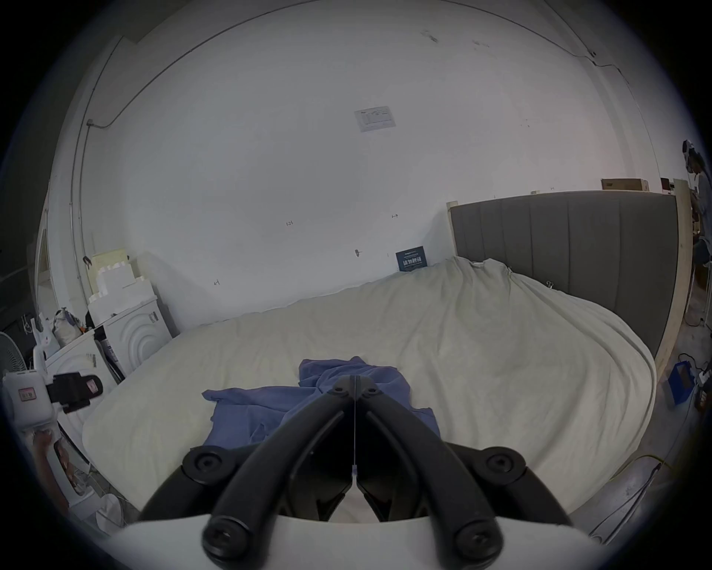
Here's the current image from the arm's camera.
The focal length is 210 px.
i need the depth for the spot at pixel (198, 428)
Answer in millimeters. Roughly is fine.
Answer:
Approximately 336 mm
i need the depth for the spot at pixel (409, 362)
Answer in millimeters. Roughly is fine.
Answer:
Approximately 441 mm
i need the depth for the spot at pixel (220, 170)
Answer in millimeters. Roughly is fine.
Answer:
Approximately 1053 mm
